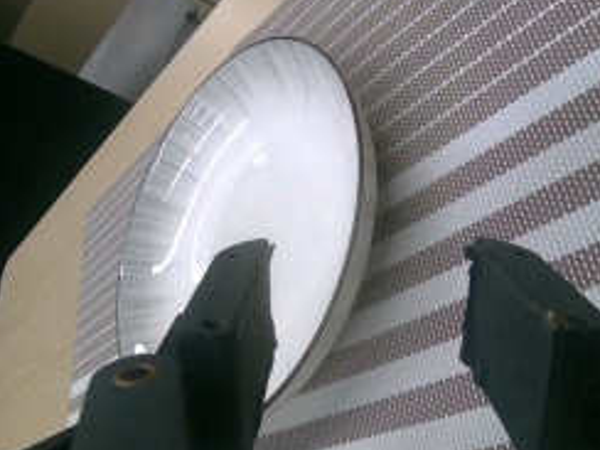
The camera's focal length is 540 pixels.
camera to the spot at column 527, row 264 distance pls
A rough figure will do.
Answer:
8 centimeters
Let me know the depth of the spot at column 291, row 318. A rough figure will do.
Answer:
24 centimeters
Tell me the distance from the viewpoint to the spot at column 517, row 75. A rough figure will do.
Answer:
18 centimeters
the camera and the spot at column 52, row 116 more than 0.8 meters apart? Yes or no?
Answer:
yes
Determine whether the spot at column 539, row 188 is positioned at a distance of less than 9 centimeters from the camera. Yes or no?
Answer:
no
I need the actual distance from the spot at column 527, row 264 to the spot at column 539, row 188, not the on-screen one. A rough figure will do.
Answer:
9 centimeters
